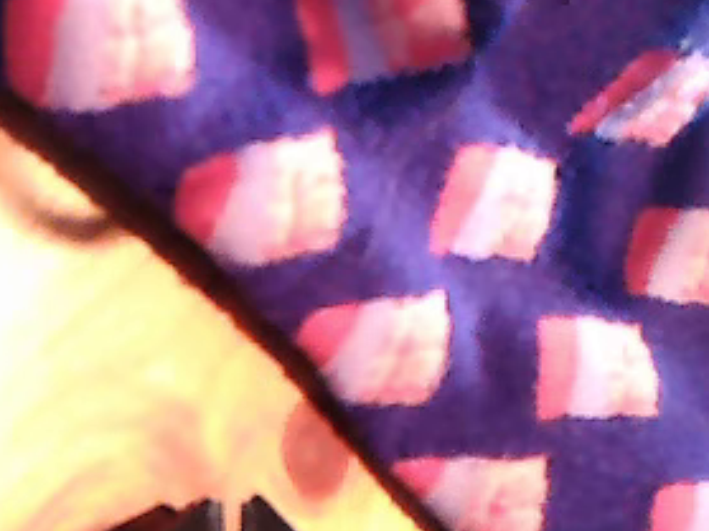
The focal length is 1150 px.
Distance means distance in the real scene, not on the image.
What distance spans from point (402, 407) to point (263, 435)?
18 millimetres

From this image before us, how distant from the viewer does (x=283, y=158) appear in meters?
0.13

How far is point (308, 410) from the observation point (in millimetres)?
150

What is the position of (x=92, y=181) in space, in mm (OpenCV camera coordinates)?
(-31, -10, 134)

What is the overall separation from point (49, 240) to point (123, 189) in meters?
0.01

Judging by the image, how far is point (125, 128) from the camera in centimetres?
12.2

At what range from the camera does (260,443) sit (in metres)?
0.14

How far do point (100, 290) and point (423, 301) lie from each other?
39mm

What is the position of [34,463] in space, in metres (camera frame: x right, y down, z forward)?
(-0.036, 0.022, 0.126)

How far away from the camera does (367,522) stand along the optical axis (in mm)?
154

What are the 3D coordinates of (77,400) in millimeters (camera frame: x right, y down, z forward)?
(-32, 16, 130)

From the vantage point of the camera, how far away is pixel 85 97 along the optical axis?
0.12 metres

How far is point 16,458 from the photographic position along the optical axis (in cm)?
12.5

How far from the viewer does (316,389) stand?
15.1 cm

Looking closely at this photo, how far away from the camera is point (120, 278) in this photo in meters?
0.14

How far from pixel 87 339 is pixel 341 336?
0.03 m
